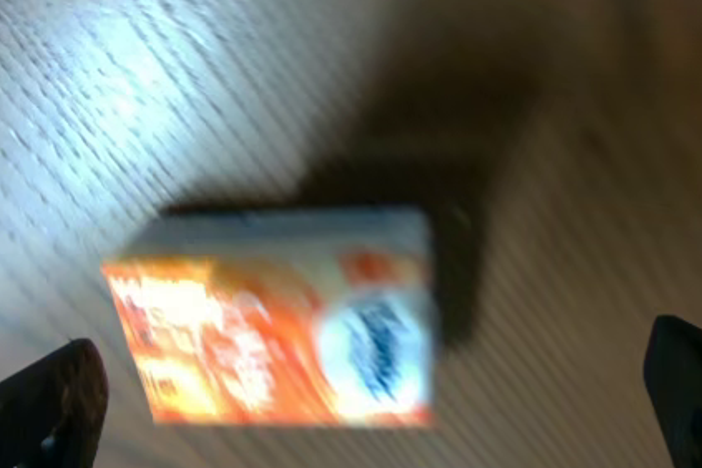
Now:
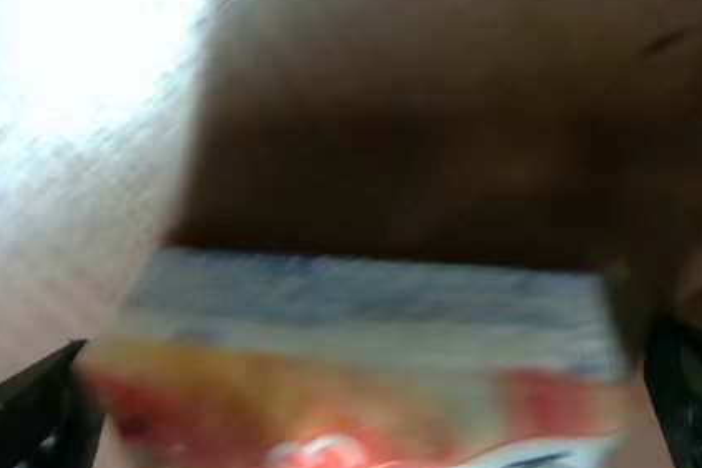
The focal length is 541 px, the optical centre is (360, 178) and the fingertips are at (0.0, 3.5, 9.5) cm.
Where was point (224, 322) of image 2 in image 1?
[186, 242]
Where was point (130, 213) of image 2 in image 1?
[146, 199]
